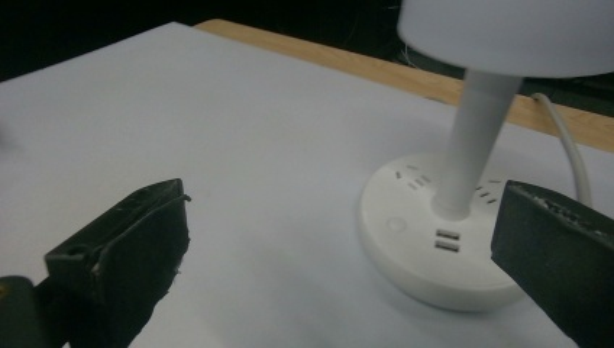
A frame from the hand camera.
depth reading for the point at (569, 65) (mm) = 101
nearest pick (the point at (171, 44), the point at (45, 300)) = point at (45, 300)
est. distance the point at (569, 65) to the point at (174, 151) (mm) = 315
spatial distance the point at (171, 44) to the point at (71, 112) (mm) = 218
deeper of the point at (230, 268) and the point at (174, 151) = point at (174, 151)
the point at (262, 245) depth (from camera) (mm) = 232
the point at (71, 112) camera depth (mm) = 402
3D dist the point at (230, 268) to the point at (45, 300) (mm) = 172
